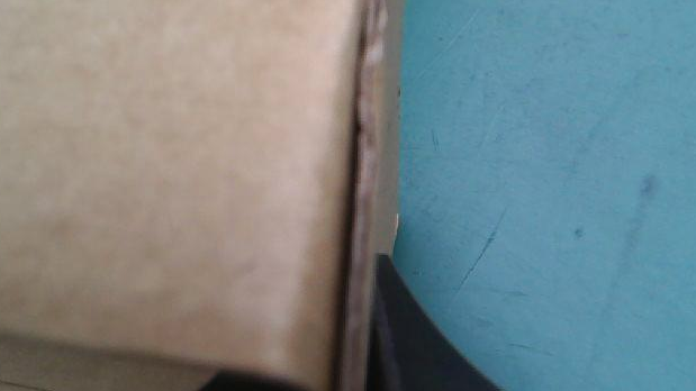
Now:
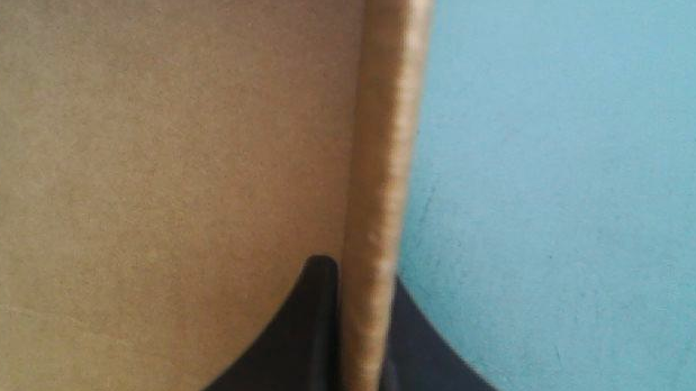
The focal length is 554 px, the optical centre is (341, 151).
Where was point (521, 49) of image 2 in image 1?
out of view
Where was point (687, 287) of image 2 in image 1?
[564, 57]
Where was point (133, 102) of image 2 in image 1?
out of view
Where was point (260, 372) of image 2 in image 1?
on the gripper
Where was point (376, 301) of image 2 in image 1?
moved
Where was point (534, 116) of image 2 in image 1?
out of view
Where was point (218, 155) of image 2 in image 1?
out of view
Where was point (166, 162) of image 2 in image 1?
out of view
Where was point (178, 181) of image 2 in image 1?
out of view
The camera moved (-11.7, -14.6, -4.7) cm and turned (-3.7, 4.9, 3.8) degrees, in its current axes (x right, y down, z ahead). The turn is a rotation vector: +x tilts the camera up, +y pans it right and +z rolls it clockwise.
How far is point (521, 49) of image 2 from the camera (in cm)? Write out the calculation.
In image 1: out of view, so can't triangulate
Depth ~ 36.4 cm
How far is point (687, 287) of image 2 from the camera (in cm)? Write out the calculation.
In image 1: (564, 57)
Lens distortion: small
Without the rotation = (564, 57) rotated by (3.7, -4.9, -3.8) degrees = (506, 10)
Parallax in y = 10 - 287 = -277 px
Pixels from centre = 10 - 151 = -141 px
Depth = (focal length * move down - pixels from centre * move ahead) / parallax = (554 * (-14.6) - (-141) * (-4.7)) / (-277) = (-8088.4 - 662.7) / (-277) = -8751.1 / (-277) = 31.6 cm
